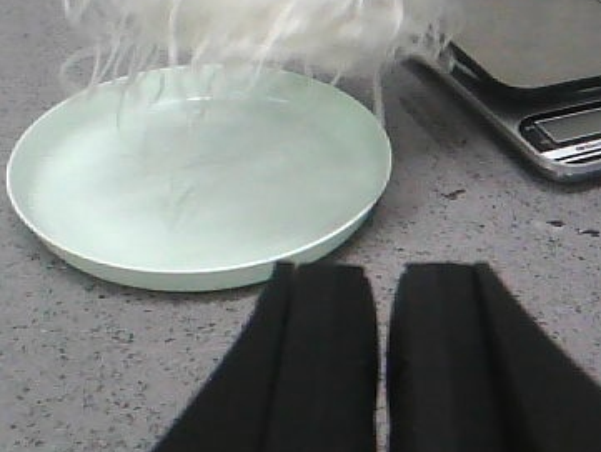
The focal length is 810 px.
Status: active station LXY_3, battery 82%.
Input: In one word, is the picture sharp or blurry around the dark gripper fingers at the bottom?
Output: Blurry
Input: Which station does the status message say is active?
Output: The active station is LXY_3.
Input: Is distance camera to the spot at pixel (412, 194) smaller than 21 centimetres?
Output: No.
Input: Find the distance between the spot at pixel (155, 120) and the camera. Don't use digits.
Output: Forty-six centimetres.
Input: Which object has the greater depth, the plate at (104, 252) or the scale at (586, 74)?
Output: The scale.
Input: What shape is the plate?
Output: The plate is round.
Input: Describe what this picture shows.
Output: A pale green plate sits on a speckled grey surface with white stringy material above it, a device with a small display at the upper right, and dark gripper fingers at the bottom.
